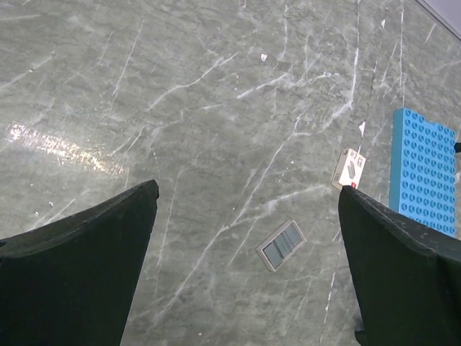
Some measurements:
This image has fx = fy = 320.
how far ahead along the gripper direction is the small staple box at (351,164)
17.4 cm.

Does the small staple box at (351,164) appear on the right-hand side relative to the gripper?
Yes.

